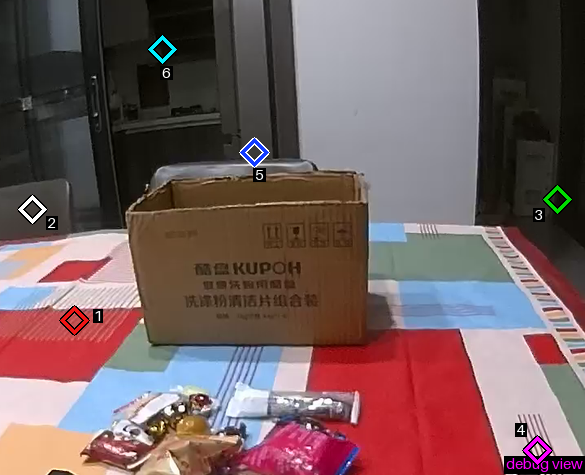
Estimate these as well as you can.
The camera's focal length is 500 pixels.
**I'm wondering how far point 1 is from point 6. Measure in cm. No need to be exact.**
376 cm.

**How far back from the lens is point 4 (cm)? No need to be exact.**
33 cm.

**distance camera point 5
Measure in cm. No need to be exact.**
187 cm.

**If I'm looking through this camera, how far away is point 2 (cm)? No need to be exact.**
106 cm.

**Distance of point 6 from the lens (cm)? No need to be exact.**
387 cm.

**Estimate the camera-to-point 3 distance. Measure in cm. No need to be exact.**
337 cm.

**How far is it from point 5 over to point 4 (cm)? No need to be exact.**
165 cm.

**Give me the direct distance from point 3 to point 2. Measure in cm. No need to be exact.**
346 cm.

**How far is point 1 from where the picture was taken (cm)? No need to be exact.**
60 cm.

